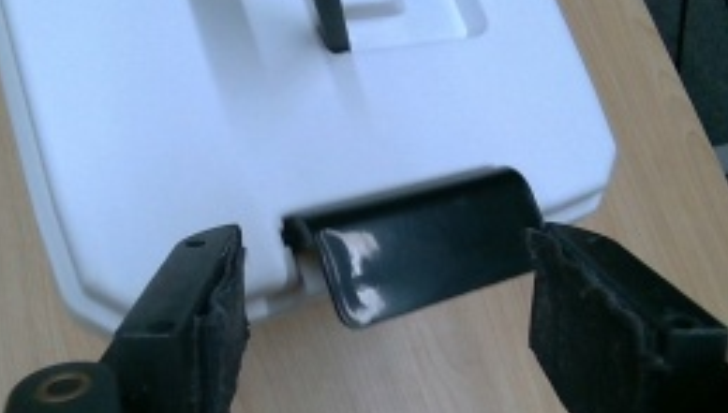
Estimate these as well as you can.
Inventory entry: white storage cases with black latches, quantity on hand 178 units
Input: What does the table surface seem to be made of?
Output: Light wood or wood-look laminate
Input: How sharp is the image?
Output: The image is somewhat soft and low in resolution, with little fine detail.
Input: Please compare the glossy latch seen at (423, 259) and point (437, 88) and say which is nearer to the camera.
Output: The glossy latch seen at (423, 259), I think.
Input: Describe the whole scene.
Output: A white box or lid with clipped corners rests on a light wood-grain table. A shiny black flap sticks out from its near edge, and two dark gripper fingers reach in from the left and right. Part of a black handle is visible at the top.
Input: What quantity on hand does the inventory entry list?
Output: 178 units
